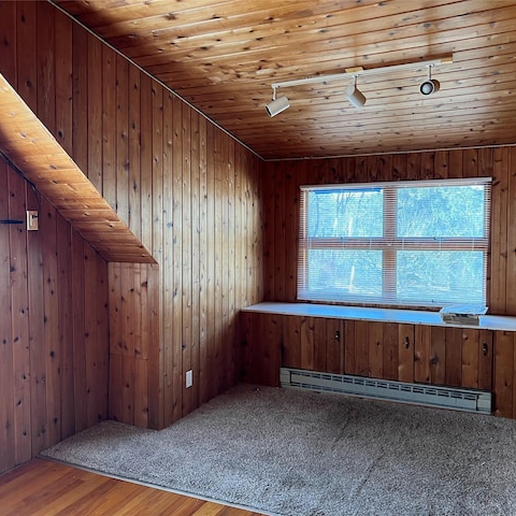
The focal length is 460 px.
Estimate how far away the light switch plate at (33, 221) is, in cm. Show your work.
Endpoints: (32, 210), (32, 231)
True size ≈ 13.0 cm
Size in the image = 231 - 210 = 21 px
Depth = focal length × true size / size in the image = 460 × 13.0 / 21 = 284.8 cm
